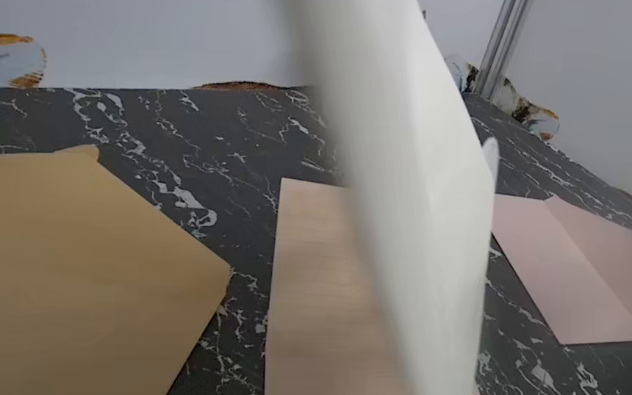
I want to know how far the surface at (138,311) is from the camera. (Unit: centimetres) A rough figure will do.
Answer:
approximately 32 cm
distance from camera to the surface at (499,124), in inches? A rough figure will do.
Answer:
approximately 29 in
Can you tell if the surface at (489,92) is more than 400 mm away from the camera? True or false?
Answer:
true
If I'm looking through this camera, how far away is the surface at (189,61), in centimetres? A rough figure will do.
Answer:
approximately 60 cm
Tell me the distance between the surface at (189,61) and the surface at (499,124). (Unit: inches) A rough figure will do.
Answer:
approximately 17 in
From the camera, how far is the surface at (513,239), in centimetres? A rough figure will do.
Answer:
approximately 47 cm
